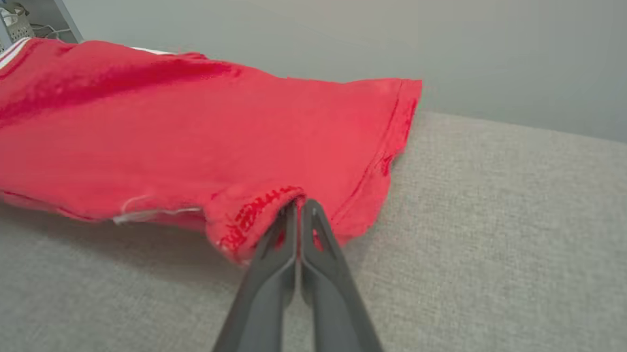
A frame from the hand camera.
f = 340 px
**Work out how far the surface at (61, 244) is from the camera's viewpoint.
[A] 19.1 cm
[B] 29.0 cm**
A

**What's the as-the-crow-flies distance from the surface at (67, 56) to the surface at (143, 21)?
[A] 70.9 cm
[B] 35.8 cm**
B

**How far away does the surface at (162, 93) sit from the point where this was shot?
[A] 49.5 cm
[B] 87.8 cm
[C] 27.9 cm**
C

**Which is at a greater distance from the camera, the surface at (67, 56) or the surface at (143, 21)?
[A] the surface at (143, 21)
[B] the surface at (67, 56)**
A

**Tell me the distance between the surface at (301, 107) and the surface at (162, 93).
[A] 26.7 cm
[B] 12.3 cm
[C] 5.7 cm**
B

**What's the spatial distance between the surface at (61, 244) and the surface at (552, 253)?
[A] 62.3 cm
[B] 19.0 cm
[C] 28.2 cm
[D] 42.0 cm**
C

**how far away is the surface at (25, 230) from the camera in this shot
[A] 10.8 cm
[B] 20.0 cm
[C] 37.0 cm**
B

